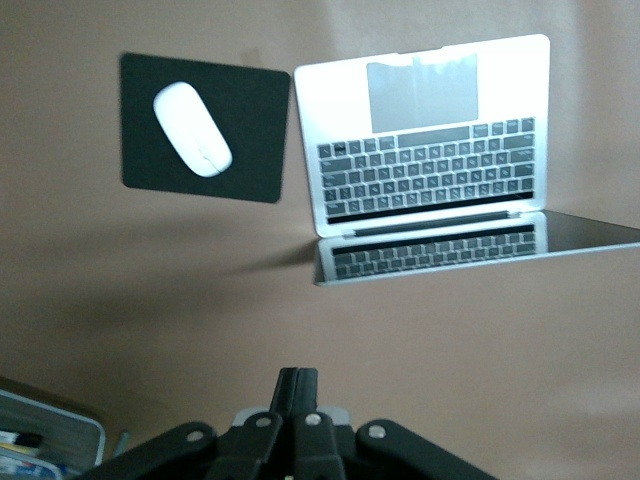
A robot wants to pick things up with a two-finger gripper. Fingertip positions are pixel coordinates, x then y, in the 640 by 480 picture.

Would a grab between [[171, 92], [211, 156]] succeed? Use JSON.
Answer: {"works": false, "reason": "too_narrow"}

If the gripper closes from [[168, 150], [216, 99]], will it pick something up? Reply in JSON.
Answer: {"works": true}

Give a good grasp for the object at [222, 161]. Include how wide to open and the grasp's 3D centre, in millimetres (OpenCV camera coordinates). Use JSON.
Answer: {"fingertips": [[169, 147], [222, 116]], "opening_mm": 77, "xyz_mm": [-156, -138, 473]}

